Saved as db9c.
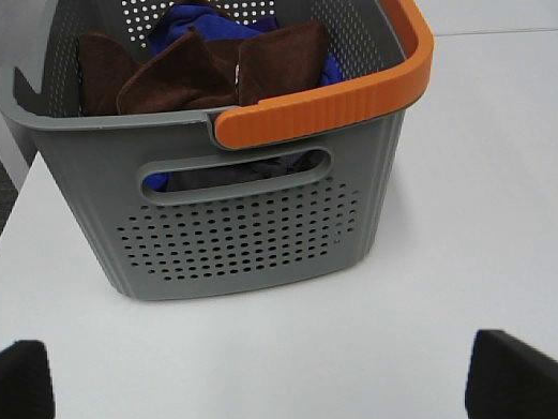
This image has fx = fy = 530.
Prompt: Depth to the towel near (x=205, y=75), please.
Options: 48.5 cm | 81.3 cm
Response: 48.5 cm

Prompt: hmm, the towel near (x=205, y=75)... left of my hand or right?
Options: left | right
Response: left

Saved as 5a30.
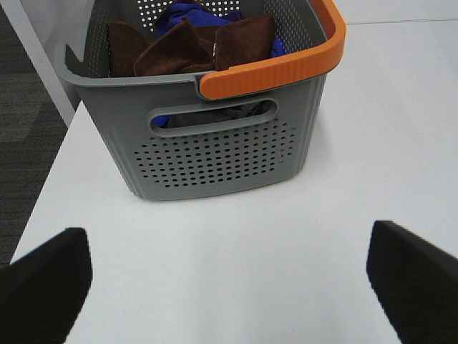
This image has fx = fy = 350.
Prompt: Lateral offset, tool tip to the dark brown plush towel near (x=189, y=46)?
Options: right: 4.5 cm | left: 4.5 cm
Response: left: 4.5 cm

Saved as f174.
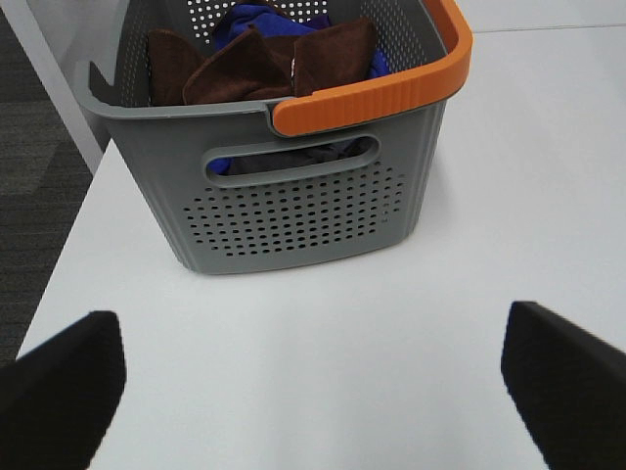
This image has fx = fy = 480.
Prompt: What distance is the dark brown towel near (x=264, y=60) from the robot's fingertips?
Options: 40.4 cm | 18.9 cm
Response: 40.4 cm

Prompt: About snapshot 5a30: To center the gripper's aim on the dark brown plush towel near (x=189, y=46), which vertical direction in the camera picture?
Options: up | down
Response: up

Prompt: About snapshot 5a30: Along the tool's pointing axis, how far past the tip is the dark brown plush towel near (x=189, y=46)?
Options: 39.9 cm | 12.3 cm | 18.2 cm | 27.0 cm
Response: 39.9 cm

